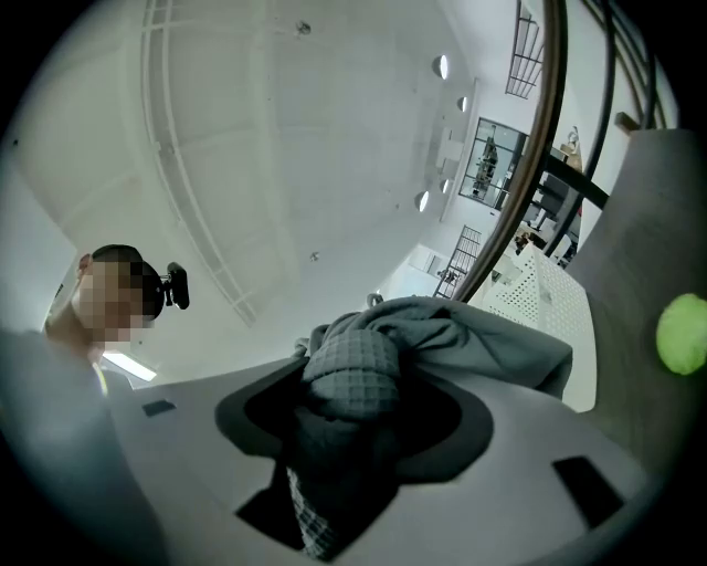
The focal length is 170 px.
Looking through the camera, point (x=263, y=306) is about 2.84 meters away.
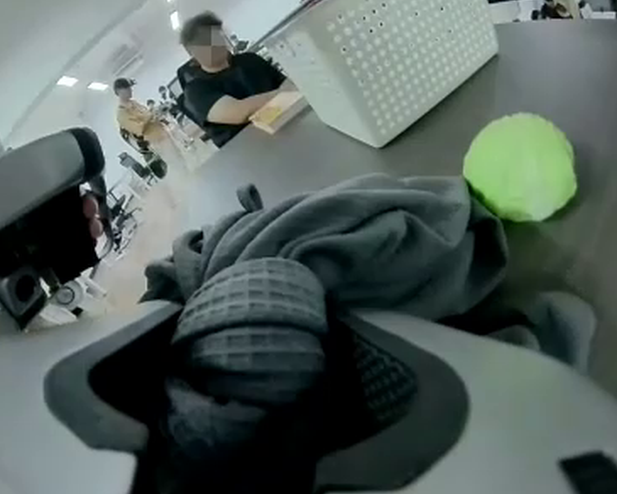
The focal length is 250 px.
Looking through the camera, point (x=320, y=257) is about 0.12 meters away.
